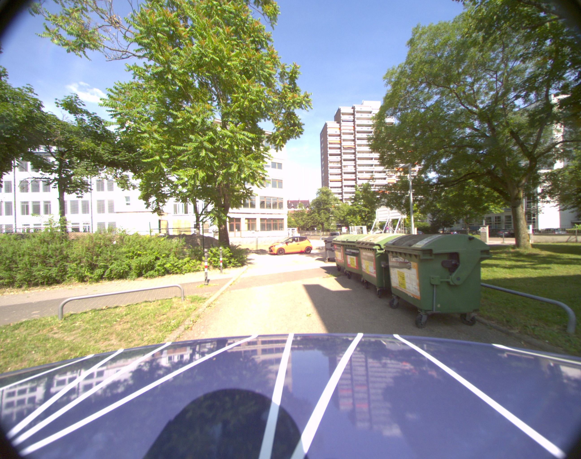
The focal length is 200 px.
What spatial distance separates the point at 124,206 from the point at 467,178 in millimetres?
46258

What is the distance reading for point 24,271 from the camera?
240 inches

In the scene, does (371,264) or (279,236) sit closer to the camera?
(371,264)

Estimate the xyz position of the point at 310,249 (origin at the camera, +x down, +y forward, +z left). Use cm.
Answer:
(147, 1667, -156)

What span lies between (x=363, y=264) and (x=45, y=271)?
9759 millimetres

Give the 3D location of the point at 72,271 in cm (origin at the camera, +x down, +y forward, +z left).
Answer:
(127, 646, 695)

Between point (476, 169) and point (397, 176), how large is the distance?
455 cm

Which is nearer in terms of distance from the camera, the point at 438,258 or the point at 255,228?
the point at 438,258

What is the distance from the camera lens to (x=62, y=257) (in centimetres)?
670

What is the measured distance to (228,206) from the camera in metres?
8.86

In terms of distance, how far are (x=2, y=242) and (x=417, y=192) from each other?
1907cm

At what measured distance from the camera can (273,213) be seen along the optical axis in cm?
3972

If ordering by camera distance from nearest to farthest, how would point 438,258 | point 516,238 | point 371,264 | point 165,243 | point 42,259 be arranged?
point 438,258 < point 371,264 < point 42,259 < point 165,243 < point 516,238

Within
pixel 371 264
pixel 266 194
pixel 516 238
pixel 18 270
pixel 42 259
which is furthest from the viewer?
pixel 266 194

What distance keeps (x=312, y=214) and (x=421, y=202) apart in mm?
39640

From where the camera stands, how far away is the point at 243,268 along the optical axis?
9729mm

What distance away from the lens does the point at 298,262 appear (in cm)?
1216

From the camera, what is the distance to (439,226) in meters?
47.6

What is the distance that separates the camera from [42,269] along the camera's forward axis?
650cm

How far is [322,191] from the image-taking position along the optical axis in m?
50.2

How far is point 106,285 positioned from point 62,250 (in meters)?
1.72

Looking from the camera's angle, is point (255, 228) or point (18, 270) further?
point (255, 228)

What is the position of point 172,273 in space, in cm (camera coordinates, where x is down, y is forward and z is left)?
(163, 792, 463)
